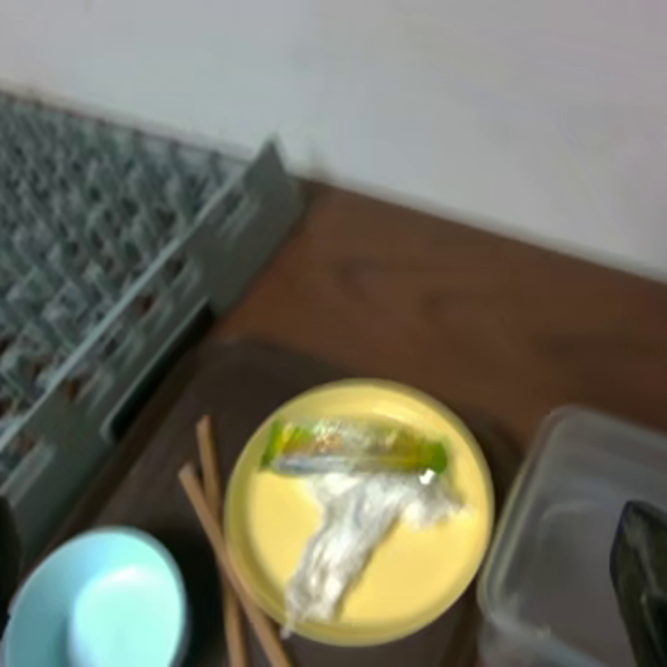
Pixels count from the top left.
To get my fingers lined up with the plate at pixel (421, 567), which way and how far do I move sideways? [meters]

0.075 meters to the right

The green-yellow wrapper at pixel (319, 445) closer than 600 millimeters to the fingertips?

Yes

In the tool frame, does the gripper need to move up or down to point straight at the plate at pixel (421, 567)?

Down

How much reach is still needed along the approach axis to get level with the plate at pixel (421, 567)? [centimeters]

About 23.1 centimeters

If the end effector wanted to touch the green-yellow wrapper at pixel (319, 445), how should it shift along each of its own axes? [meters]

0.007 meters to the right, 0.199 meters down, 0.310 meters forward

